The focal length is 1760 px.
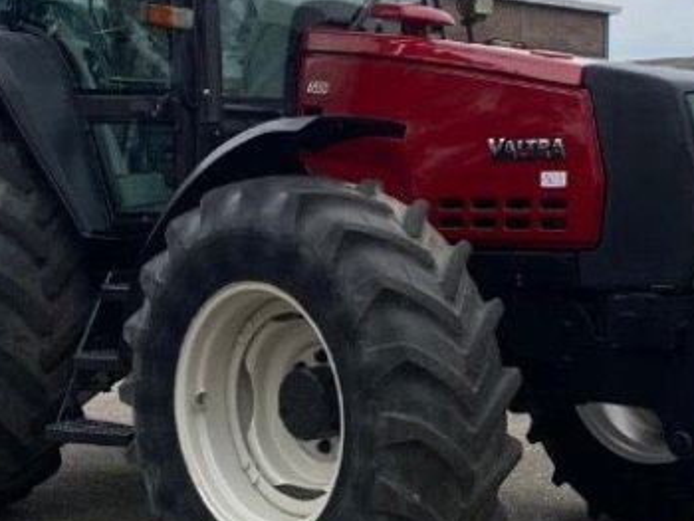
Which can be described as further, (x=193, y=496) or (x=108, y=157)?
(x=108, y=157)

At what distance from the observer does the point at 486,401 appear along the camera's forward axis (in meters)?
4.48

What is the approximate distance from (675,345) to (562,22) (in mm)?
42498

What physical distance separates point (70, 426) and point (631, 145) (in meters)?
2.05

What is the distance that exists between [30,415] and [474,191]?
1707 millimetres

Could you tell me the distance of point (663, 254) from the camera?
508 centimetres

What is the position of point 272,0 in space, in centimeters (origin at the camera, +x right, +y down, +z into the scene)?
(-25, -86, 587)

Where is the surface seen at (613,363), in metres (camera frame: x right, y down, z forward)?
(0.79, 0.31, 5.22)

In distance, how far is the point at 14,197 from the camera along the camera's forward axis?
19.6 ft

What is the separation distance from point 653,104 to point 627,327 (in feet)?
2.15

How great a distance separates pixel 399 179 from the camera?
5.46 meters

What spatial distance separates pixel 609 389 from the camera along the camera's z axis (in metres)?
5.23

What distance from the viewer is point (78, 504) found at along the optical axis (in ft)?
22.2

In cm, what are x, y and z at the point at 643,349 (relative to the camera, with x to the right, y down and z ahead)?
(87, 26, 513)

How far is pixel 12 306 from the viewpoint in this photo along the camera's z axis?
582cm

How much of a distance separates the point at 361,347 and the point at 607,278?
3.11 feet

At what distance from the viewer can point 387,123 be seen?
5.30 m

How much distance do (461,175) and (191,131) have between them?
969 mm

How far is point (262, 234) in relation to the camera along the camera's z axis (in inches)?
191

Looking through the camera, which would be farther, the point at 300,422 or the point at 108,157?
the point at 108,157
